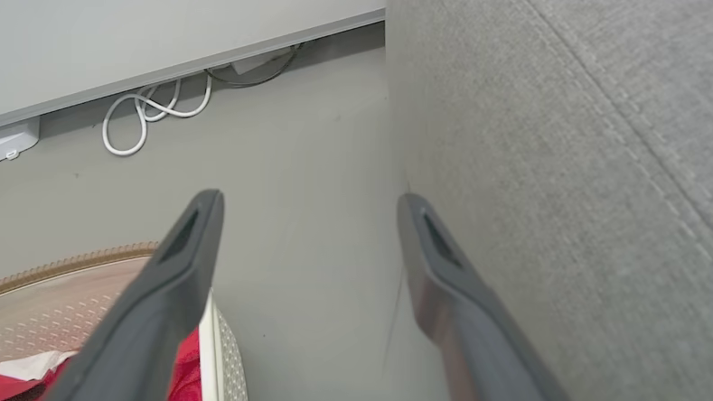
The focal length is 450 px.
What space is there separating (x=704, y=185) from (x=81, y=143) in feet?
2.699

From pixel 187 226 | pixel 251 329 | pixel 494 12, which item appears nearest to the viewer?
pixel 187 226

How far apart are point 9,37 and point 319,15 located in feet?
1.490

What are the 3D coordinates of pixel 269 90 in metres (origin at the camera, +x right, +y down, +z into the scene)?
(-0.146, -0.186, 0.728)

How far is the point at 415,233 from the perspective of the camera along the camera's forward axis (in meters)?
0.093

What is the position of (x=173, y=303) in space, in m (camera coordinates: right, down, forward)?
(-0.033, 0.018, 0.077)

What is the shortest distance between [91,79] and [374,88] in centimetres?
44.9

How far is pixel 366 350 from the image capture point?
452 millimetres

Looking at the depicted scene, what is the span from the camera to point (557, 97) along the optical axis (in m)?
0.165

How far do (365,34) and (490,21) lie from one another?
2.017 ft

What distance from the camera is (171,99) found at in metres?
0.740

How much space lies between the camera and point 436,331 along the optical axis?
8.3cm

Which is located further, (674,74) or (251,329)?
(251,329)

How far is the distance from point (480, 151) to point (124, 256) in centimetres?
30.4

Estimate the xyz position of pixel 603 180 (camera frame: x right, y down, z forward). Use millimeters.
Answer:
(76, -7, 144)

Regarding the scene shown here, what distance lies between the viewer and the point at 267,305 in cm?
49.4

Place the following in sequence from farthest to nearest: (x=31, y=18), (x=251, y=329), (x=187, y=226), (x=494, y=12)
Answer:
(x=31, y=18), (x=251, y=329), (x=494, y=12), (x=187, y=226)

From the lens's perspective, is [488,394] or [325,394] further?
[325,394]

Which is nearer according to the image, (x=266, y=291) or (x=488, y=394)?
(x=488, y=394)

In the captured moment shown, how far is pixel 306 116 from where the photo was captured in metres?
0.676

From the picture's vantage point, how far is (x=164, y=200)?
612 millimetres

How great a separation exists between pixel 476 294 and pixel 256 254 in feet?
1.587

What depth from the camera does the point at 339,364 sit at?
1.468 ft
